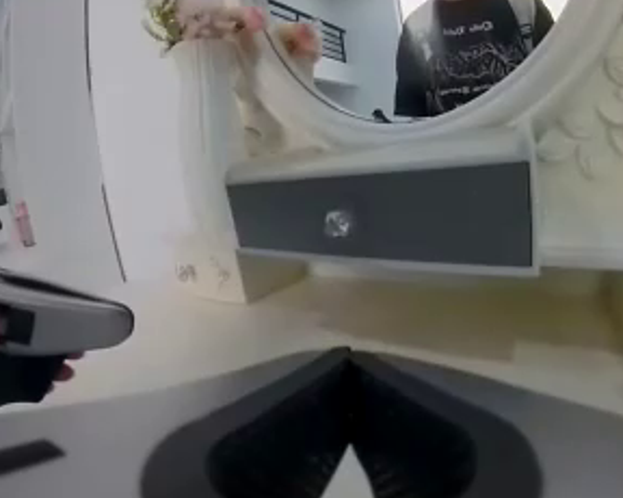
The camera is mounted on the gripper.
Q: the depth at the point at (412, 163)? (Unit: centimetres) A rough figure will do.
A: 17 cm
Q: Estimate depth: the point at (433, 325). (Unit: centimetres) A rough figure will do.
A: 29 cm
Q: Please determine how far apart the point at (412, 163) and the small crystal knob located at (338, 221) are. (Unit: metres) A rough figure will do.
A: 0.06 m
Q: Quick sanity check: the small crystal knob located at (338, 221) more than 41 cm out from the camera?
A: no
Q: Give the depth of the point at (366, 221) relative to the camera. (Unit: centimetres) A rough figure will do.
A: 20 cm
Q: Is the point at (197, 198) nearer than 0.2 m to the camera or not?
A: no
